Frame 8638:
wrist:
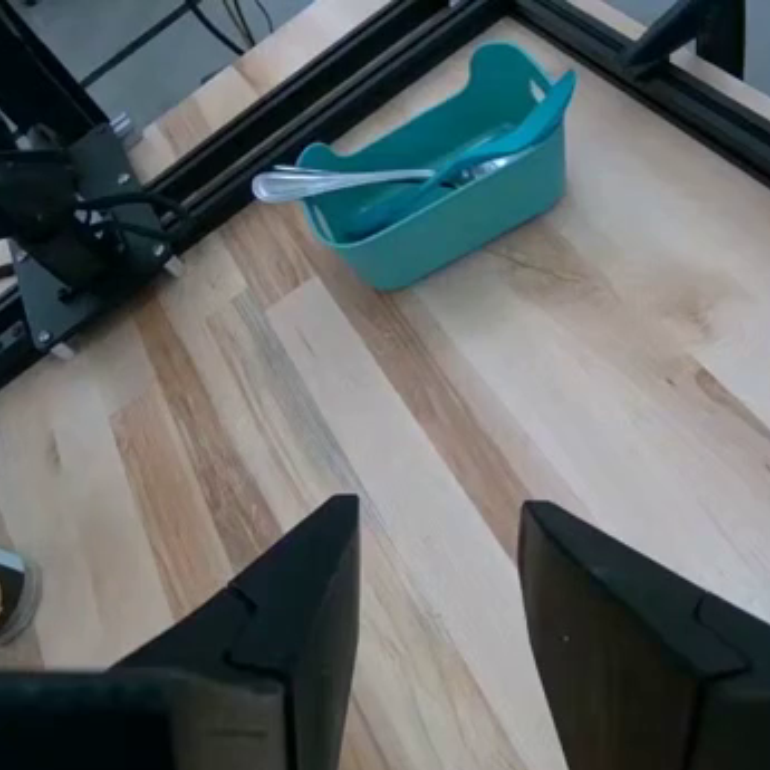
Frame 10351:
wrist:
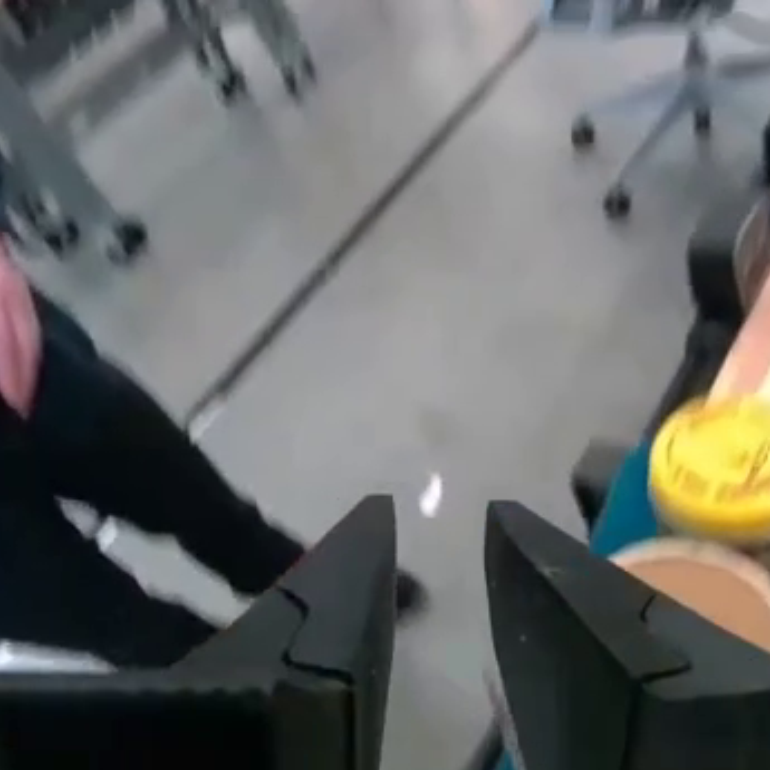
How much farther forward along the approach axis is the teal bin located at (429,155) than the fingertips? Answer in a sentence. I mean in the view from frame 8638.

Along where the gripper points, the separation between its tips and the teal bin located at (429,155) is 39.8 cm.

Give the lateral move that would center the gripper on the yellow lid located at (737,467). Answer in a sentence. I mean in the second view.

The side offset from the fingertips to the yellow lid located at (737,467) works out to 10.0 cm to the right.

